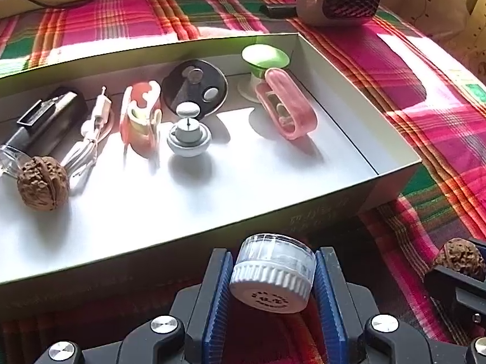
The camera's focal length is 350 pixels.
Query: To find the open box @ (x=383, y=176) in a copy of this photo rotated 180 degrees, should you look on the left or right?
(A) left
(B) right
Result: (A) left
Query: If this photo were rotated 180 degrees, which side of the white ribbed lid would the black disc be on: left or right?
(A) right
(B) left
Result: (A) right
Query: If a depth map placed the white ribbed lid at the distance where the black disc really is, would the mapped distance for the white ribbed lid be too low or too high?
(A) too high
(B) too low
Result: (A) too high
